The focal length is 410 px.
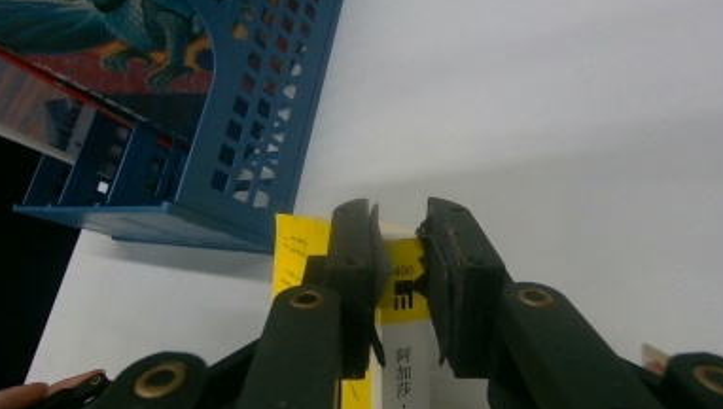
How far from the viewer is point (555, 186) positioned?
20.9 cm

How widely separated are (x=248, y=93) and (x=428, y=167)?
12.9 cm

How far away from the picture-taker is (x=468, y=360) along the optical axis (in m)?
0.078

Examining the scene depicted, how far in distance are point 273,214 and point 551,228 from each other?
0.178 m

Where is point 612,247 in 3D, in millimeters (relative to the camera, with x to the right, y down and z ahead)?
(114, 19, 187)

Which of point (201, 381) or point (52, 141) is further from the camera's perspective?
point (52, 141)

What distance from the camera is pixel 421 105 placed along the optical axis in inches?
10.73

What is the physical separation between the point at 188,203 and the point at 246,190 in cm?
4.8

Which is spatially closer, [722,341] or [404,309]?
[404,309]

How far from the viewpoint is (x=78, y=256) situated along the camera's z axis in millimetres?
469

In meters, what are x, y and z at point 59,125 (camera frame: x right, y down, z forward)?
(-0.241, -0.063, 0.326)

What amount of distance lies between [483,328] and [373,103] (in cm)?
24.0

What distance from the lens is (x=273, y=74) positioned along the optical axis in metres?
0.290

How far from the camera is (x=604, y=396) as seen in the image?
48mm

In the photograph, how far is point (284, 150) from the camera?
11.76 inches

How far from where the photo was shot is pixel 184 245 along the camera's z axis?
0.363 m

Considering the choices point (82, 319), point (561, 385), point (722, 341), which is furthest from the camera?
point (82, 319)

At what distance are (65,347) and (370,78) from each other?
40.9 centimetres

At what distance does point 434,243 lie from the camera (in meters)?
0.092

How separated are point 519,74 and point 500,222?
0.297 ft

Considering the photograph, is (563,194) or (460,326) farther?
(563,194)

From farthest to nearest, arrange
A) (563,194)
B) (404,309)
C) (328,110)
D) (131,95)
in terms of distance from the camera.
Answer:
(328,110)
(131,95)
(563,194)
(404,309)

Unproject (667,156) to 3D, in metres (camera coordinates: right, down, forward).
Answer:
(0.139, -0.022, 0.187)
